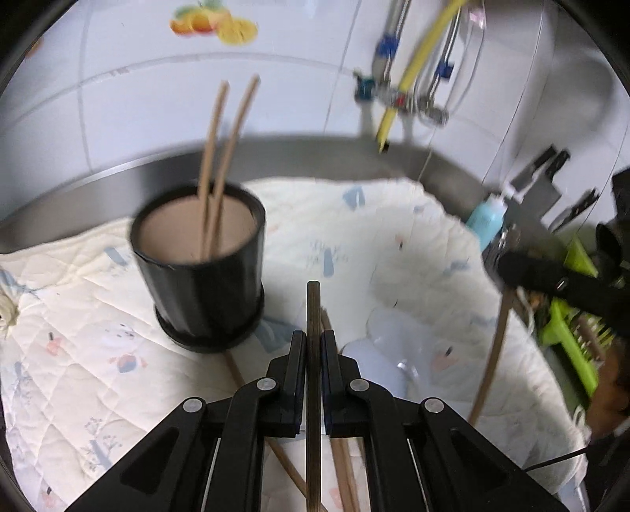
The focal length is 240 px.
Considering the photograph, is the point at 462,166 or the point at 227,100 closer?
the point at 227,100

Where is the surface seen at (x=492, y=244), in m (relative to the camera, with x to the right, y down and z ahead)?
(0.434, -0.072, 0.479)

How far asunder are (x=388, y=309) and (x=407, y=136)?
0.383m

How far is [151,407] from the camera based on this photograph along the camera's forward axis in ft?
0.480

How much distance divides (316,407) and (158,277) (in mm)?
117

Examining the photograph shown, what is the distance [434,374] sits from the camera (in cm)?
22.3

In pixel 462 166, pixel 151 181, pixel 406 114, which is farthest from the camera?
pixel 462 166

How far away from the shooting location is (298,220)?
1.105 ft

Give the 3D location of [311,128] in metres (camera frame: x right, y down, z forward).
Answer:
(-0.006, -0.213, 0.313)

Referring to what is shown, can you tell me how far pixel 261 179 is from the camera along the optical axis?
0.992 ft

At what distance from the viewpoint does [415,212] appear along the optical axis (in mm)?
425

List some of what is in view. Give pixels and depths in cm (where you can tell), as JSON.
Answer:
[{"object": "green rack", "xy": [571, 335]}, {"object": "quilted mat", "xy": [99, 355]}, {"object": "dark brown chopstick", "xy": [313, 299], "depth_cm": 13.6}, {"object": "black holder cup", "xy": [205, 284], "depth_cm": 13.7}]

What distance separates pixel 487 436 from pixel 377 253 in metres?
0.285

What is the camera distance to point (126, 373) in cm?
15.6

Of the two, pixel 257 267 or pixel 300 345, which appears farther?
pixel 257 267

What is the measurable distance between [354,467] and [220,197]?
0.820 ft

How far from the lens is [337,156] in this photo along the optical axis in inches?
13.73

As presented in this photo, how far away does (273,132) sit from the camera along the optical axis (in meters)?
0.285
